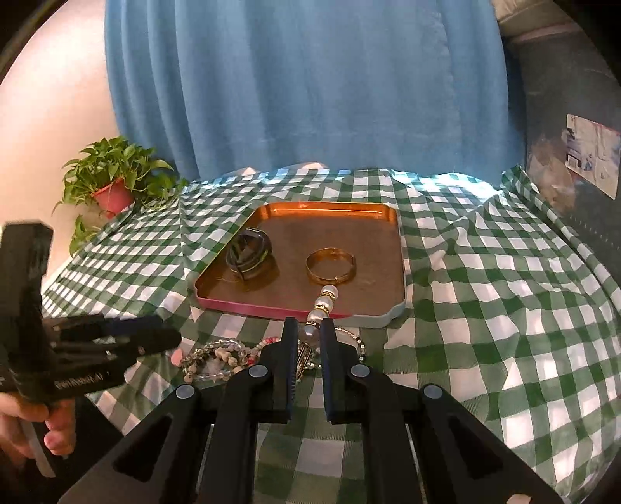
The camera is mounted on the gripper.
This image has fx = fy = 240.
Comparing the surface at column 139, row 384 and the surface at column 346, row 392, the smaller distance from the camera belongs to the surface at column 346, row 392.
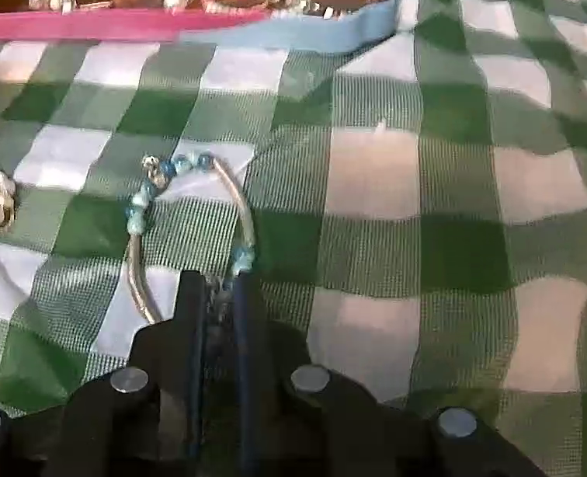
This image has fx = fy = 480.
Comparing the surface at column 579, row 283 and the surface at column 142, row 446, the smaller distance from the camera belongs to the surface at column 142, row 446.
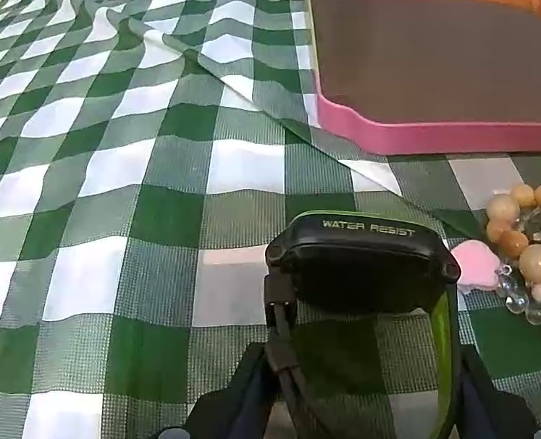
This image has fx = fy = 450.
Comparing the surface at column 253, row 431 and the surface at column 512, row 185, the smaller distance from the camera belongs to the surface at column 253, row 431.
